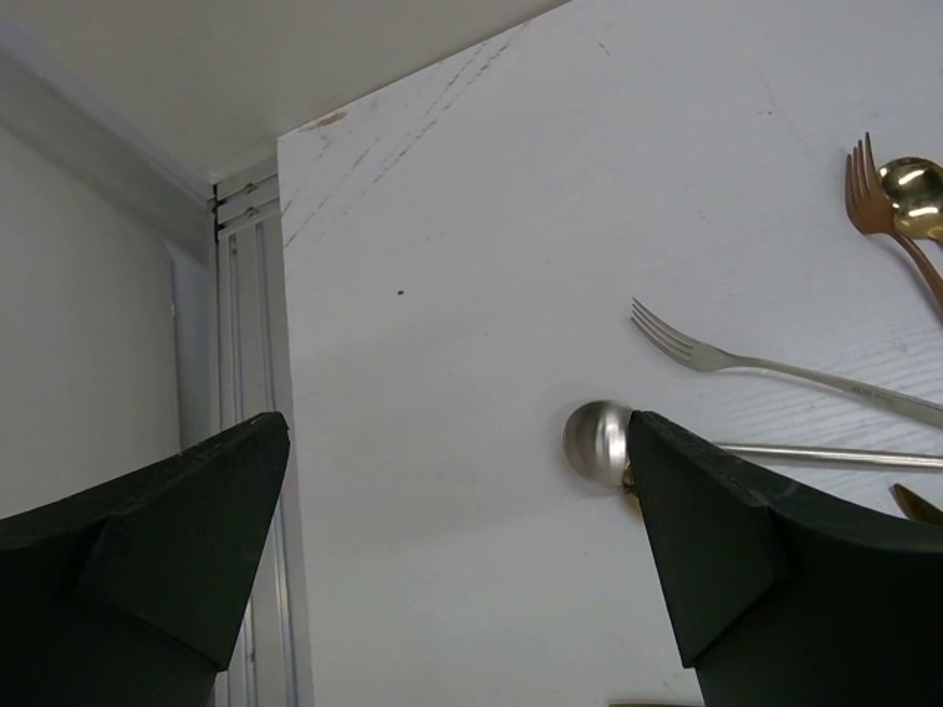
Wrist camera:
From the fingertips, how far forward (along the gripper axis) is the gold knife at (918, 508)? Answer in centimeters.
3
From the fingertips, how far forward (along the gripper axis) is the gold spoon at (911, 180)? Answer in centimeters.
19
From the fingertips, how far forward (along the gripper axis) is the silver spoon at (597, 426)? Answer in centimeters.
9
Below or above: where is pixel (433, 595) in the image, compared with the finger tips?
below
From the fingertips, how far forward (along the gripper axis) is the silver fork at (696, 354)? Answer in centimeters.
13
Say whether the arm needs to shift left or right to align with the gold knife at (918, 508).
right
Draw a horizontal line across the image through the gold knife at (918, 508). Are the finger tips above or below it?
above
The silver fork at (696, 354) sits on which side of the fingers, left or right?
right
